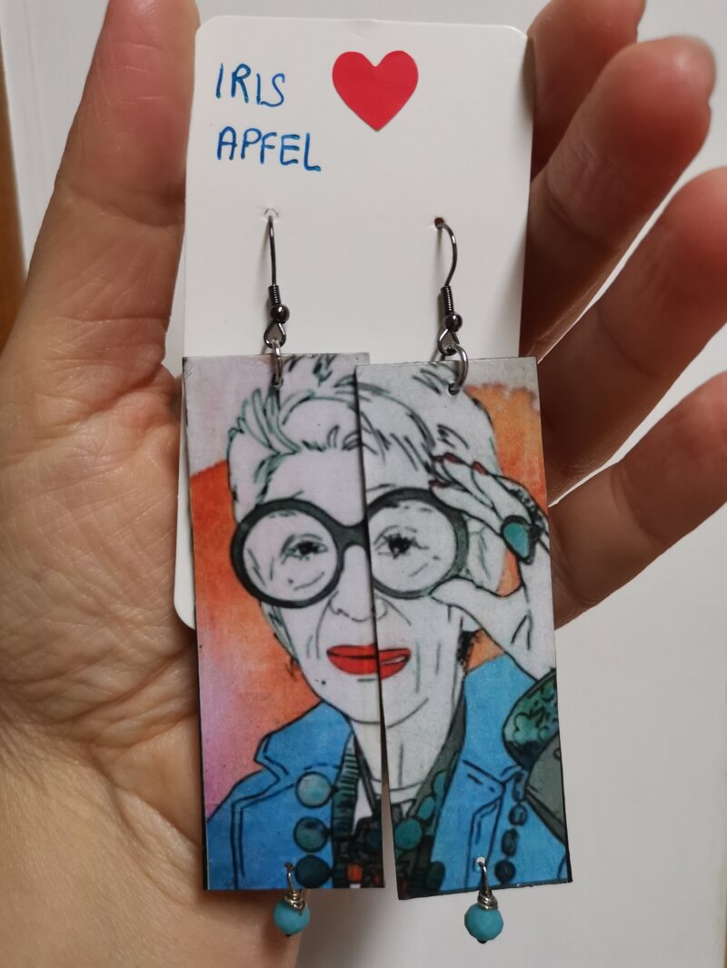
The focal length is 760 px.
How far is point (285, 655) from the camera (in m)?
0.11
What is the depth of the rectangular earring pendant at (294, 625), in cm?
11.2
